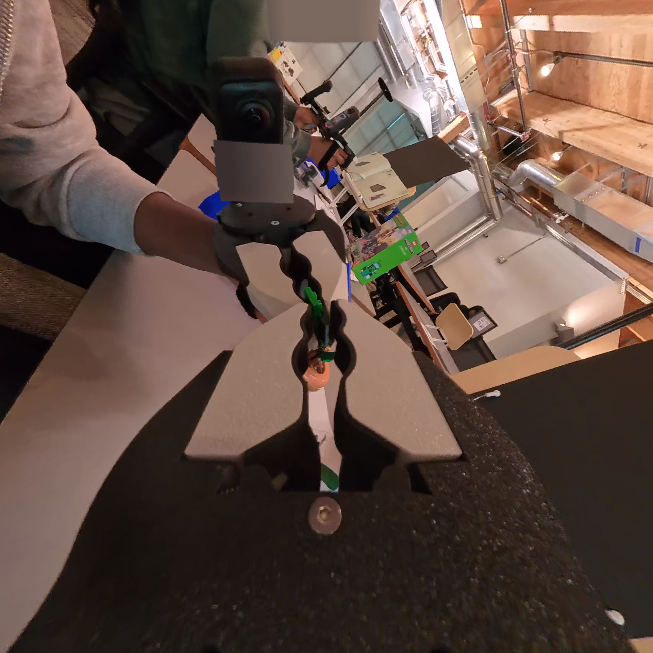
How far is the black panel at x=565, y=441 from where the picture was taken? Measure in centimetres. Estimated at 38.6 centimetres.
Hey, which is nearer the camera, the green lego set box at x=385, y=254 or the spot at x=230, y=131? The spot at x=230, y=131, it seems.
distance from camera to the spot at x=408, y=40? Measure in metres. Somewhere near 4.641 metres.
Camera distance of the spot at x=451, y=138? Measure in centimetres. 486.3 centimetres, roughly.
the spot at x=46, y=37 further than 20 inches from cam no
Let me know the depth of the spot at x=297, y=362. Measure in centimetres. 9.4 centimetres.
